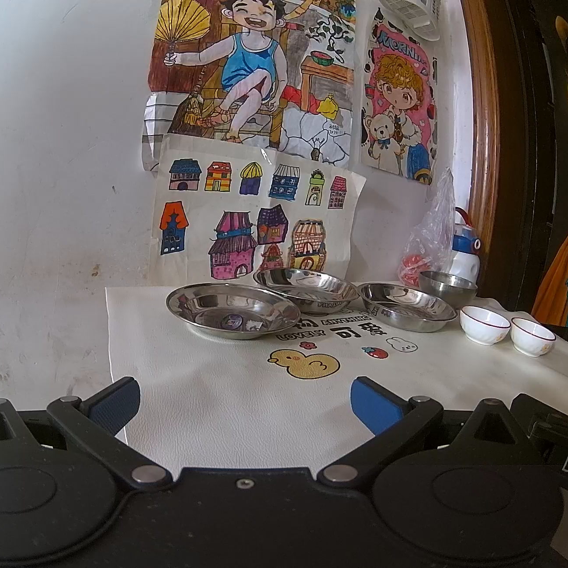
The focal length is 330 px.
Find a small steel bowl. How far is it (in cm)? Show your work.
Pixel: (223, 310)
Opposite edges: (167, 305), (300, 317)
Size in the image = √((300 − 167)² + (317 − 305)²) = 134 px
Physical size ≈ 15.4 cm
Depth = focal length × physical size / size in the image = 330 × 15.4 / 134 = 37.9 cm
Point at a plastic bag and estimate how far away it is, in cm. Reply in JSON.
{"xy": [429, 245], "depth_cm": 58.3}
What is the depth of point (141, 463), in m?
0.06
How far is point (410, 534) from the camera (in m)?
0.04
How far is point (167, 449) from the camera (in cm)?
19.1
